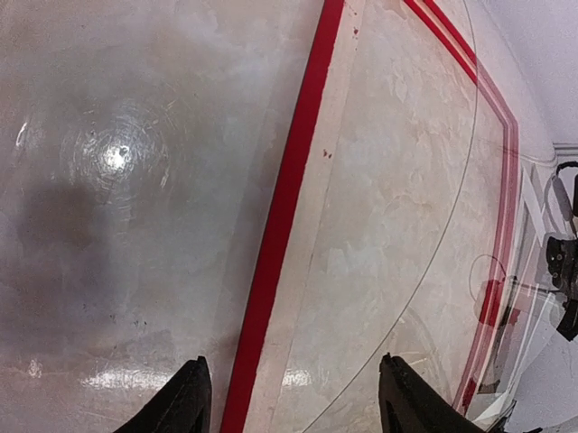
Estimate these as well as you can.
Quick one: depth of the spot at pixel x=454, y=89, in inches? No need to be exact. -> It's roughly 10in from the lens.
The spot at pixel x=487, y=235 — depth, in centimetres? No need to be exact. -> Its depth is about 31cm.
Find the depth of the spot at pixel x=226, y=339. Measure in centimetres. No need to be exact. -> Its depth is about 14cm.
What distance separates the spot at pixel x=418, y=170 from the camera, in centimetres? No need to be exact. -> About 22cm.
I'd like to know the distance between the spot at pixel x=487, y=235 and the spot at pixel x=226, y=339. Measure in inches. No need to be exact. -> Looks like 12in.
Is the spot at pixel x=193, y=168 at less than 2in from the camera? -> no
